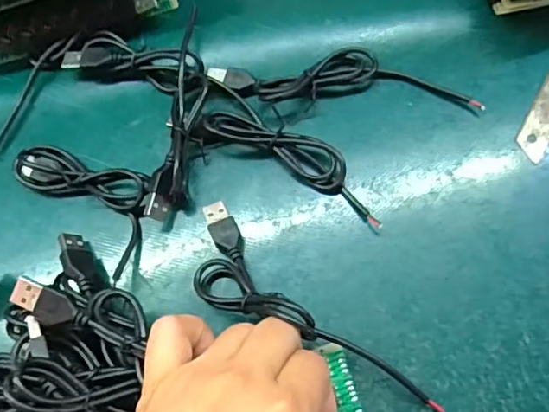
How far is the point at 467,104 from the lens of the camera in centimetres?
29.8

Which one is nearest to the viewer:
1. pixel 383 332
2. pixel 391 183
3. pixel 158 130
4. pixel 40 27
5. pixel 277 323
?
pixel 277 323

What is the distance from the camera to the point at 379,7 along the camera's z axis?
1.088 feet

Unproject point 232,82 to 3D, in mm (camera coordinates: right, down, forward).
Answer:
(-25, -73, 315)

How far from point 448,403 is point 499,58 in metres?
0.202

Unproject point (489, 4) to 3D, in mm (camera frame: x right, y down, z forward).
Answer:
(134, -125, 320)

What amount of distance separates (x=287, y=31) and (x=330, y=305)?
17.4cm

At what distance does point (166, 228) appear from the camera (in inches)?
11.76

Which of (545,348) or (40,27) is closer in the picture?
(545,348)

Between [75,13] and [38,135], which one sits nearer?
[38,135]

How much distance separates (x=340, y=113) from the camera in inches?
12.10

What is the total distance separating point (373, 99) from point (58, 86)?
192mm

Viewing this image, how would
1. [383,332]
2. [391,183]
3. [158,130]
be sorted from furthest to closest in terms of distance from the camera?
[158,130], [391,183], [383,332]

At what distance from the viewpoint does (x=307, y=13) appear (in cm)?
33.4

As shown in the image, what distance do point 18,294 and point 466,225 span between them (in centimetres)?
22.1

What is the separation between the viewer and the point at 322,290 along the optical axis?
10.62 inches

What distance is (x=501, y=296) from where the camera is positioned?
0.260 meters

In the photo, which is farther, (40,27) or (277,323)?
(40,27)

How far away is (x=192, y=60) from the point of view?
0.320 m

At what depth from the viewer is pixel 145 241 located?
294 mm

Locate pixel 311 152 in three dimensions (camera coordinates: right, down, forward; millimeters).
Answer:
(21, -30, 294)

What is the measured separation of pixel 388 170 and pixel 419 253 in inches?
1.96

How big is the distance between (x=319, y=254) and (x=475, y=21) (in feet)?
0.586
